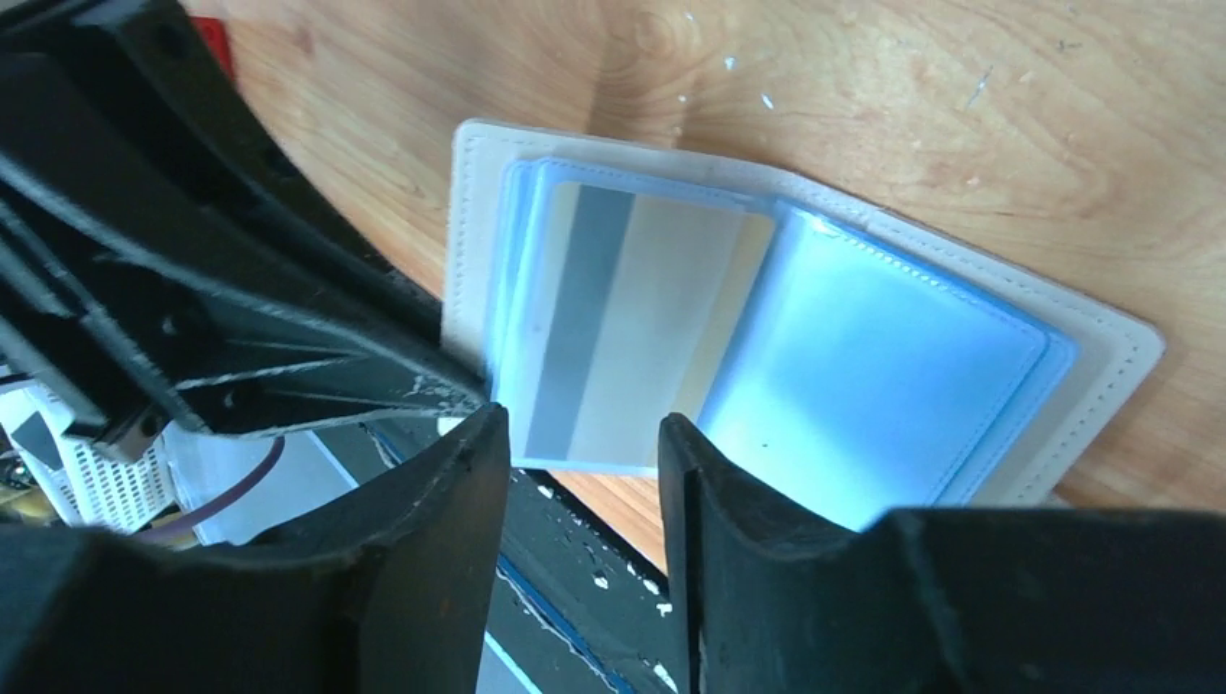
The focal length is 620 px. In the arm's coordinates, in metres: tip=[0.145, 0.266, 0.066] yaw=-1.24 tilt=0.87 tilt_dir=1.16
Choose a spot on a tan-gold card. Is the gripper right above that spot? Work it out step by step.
Tan-gold card: at (651, 317)
Where the gripper would land: (658, 381)
Offset right in the image ≈ 0.001 m
Offset up in the image ≈ 0.020 m
Image right, in the arm's axes = (cos(yaw), sin(yaw)) = (cos(-1.24), sin(-1.24)) = (0.325, -0.946)
Image up, in the arm's axes = (-sin(yaw), cos(yaw)) = (0.946, 0.325)
Move = offset right × image right + offset up × image up = 0.001 × (0.325, -0.946) + 0.020 × (0.946, 0.325) = (0.019, 0.006) m
New position = tip + move = (0.145, 0.266) + (0.019, 0.006) = (0.164, 0.272) m
Distance to move = √(0.019² + 0.006²) = 0.01992 m
Lined up (within 0.02 m)? 0.01992 < 0.02, so yes
